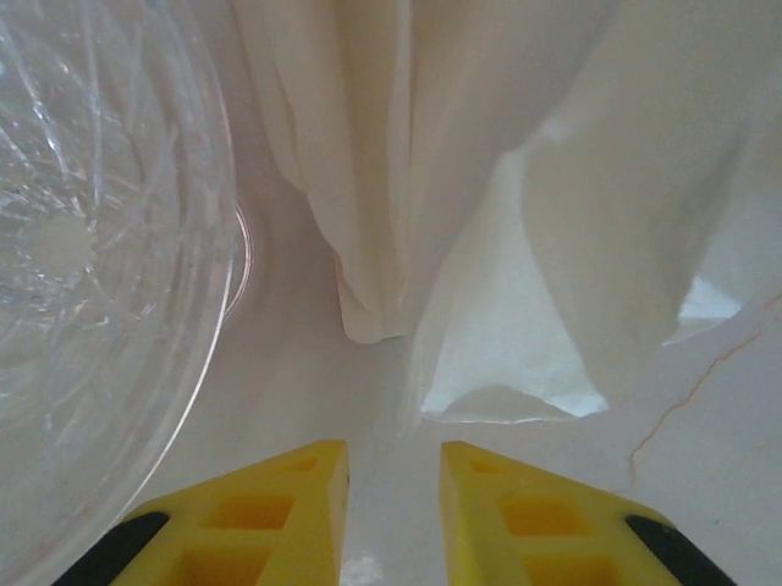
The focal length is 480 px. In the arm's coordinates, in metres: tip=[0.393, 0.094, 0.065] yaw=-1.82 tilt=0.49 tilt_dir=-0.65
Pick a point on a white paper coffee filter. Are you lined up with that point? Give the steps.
White paper coffee filter: at (403, 183)
Spot straight below the gripper: (361, 403)
Error right in the picture ≈ 0.012 m
Error up in the picture ≈ 0.065 m
Picture right, in the arm's axes = (cos(yaw), sin(yaw)) = (cos(-1.82), sin(-1.82)) = (-0.247, -0.969)
Picture up, in the arm's axes = (-sin(yaw), cos(yaw)) = (0.969, -0.247)
Move = error right * picture right + error up * picture up = 0.012 * (-0.247, -0.969) + 0.065 * (0.969, -0.247) = (0.060, -0.028) m
Target = tip + move = (0.393, 0.094) + (0.060, -0.028) = (0.453, 0.066) m
Distance to move = sqrt(0.060^2 + (-0.028)^2) = 0.066 m
Lined up (within 0.02 m)? 0.066 >= 0.02, so no
